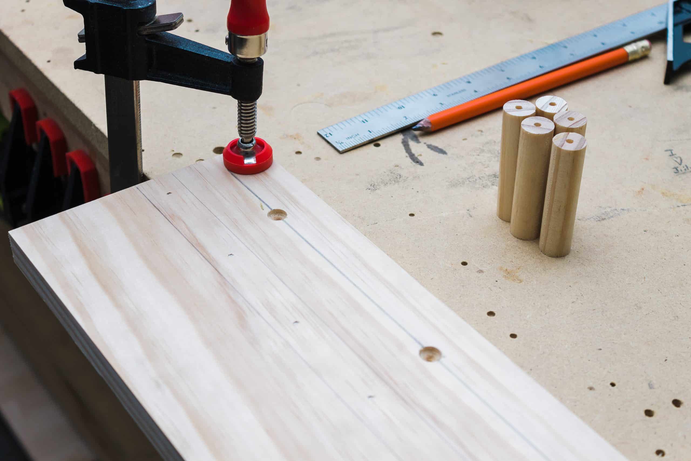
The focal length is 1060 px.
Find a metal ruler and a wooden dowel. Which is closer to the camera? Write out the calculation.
Metal ruler: at (491, 79), depth ≈ 68.9 cm
Wooden dowel: at (562, 193), depth ≈ 53.9 cm
Depths: 53.9 < 68.9
Closer: wooden dowel
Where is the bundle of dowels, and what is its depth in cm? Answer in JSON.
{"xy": [541, 171], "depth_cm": 54.6}
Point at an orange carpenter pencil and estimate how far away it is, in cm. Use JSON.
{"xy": [535, 86], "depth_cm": 67.2}
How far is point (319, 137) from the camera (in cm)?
64.0
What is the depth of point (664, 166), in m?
0.624
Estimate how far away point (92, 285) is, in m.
0.497
